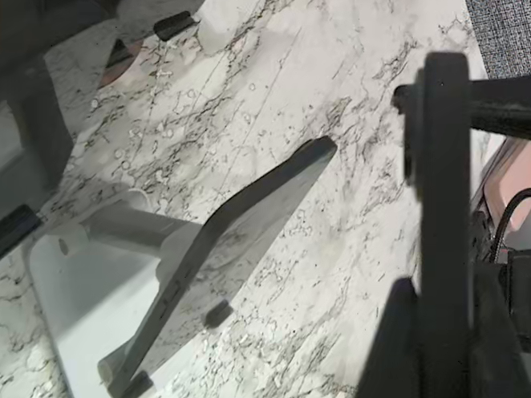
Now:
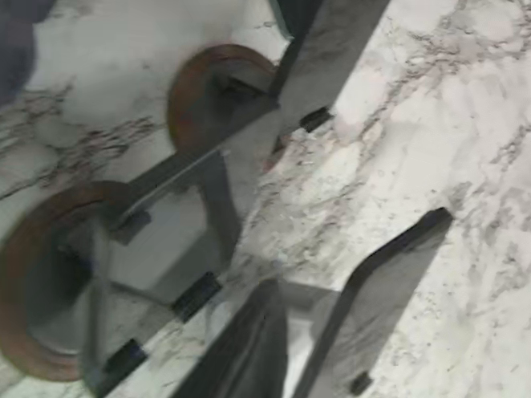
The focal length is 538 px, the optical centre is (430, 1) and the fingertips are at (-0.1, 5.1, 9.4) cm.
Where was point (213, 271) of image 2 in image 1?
[30, 203]
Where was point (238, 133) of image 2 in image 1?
[72, 36]
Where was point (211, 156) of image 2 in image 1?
[30, 61]
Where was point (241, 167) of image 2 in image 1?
[74, 76]
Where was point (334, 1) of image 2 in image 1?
out of view
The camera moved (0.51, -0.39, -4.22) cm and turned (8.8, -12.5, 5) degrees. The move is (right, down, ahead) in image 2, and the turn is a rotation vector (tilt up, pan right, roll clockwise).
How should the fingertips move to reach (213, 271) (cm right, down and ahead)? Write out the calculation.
Match in image 1: (30, 203)
Lens distortion: small, but non-square pixels can throw off triangulation
Depth by eye ≈ 29.0 cm
Right of the camera ≈ -11.8 cm
Down from the camera ≈ 13.6 cm
Offset = (right, down, depth) − fingertips = (-11.8, 13.6, 29.0) − (-0.1, 5.1, 9.4) = (-11.7, 8.5, 19.6) cm
Between the fingers? no
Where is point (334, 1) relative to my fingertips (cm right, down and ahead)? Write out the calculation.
Match in image 1: out of view, so can't triangulate
Depth by eye ≈ 27.1 cm
Right of the camera = (x − centre x) × depth ÷ focal length = (334 − 430) × 27.1 ÷ 538 = -4.8 cm
Down from the camera = (y − centre y) × depth ÷ focal length = (1 − 1) × 27.1 ÷ 538 = 0.0 cm
Offset = (right, down, depth) − fingertips = (-4.8, 0.0, 27.1) − (-0.1, 5.1, 9.4) = (-4.7, -5.1, 17.7) cm
Between the fingers? no
